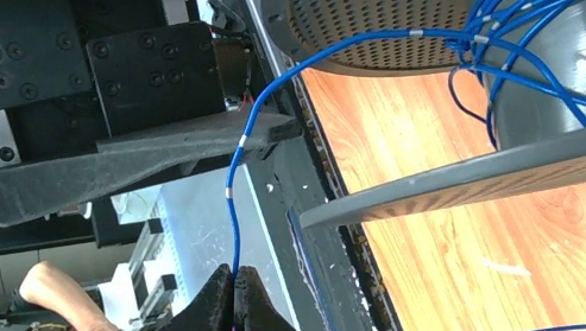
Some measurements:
The point at (263, 301) is how far from the point at (288, 190), in inches? Leave out the unit. 16.0
is the point at (347, 102) behind the point at (241, 65) depth-wise no
How far does the camera sit from the point at (499, 222), in inches? Leave out the unit. 12.2
